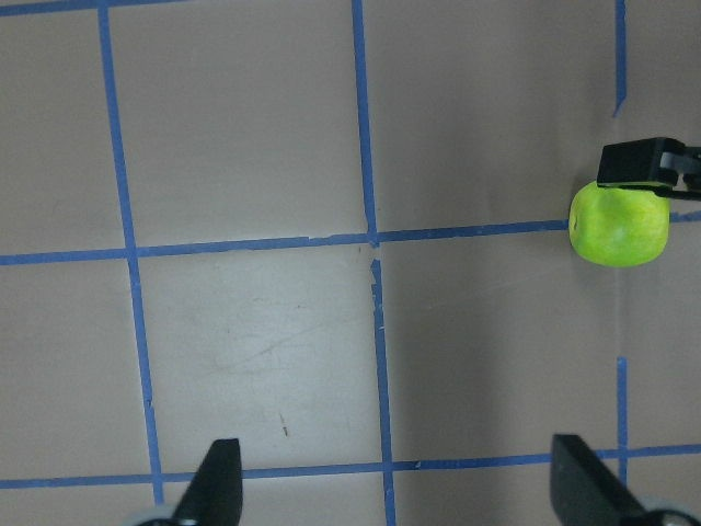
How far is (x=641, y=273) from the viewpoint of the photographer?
49.7 cm

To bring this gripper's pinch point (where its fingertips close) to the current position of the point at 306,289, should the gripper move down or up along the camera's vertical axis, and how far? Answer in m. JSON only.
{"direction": "up", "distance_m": 0.033}

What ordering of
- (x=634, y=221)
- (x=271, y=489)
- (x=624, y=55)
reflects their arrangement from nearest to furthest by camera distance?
(x=634, y=221), (x=624, y=55), (x=271, y=489)

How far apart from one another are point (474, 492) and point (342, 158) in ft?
1.203

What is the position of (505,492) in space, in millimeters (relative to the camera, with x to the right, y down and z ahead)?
(157, 236, 525)

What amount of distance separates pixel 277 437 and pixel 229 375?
0.268ft

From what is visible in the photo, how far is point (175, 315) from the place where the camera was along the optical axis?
50.8 centimetres

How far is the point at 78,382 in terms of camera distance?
51.8 cm

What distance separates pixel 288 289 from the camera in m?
0.504

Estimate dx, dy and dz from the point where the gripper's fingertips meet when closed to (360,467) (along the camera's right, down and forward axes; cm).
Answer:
(-0.5, 15.1, 36.4)

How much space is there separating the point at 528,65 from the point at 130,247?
0.419m

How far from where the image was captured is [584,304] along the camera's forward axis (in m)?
0.501

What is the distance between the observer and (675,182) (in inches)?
12.60

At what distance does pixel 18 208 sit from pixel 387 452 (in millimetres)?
441

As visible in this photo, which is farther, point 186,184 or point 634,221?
point 186,184

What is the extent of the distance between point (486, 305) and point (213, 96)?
33.2 cm

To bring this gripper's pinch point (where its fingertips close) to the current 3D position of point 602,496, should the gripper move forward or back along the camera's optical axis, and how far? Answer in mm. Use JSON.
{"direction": "back", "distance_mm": 47}

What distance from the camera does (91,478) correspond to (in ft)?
1.743

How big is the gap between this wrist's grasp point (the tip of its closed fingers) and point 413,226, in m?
0.350

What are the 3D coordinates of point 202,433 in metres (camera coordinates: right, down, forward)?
(-0.156, 0.173, 0.523)

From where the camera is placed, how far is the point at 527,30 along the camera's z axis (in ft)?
1.543

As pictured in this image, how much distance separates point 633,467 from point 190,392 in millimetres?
461

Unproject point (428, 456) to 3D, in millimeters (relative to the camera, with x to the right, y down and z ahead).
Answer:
(77, 197, 522)

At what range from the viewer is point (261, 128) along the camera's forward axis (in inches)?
19.12

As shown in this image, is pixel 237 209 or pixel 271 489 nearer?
pixel 237 209

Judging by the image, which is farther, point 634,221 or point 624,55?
point 624,55

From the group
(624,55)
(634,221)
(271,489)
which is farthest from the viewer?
(271,489)
